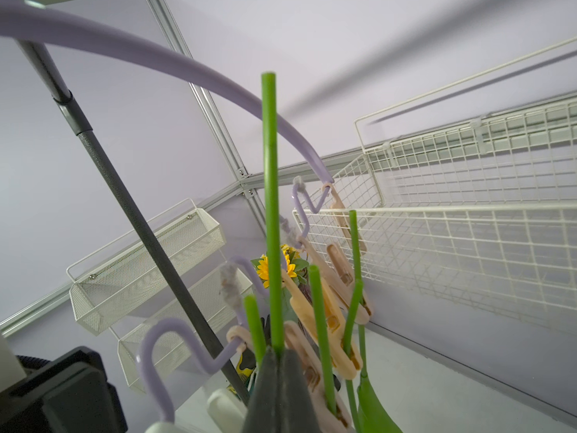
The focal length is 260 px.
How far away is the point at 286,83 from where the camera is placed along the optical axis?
1.546 ft

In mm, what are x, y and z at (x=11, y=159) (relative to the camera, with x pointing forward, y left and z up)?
(531, 591, 113)

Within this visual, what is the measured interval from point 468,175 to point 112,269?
2.373ft

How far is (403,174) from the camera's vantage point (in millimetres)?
378

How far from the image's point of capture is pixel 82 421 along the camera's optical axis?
95mm

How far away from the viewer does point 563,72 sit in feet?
0.737

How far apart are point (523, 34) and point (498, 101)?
0.172ft

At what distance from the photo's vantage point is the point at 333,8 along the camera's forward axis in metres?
0.341

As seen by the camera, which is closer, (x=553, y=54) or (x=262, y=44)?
(x=553, y=54)

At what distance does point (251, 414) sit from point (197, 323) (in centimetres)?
34.6

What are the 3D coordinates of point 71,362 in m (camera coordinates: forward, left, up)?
(0.121, 0.104, -0.065)

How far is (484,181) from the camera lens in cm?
30.9

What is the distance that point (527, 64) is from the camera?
238mm

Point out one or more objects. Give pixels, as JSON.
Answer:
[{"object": "long green stem", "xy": [269, 191]}]

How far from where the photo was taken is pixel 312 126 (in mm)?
470

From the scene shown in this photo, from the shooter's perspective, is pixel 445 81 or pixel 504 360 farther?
pixel 504 360

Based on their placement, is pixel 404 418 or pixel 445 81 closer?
pixel 445 81

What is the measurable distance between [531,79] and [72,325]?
874 millimetres
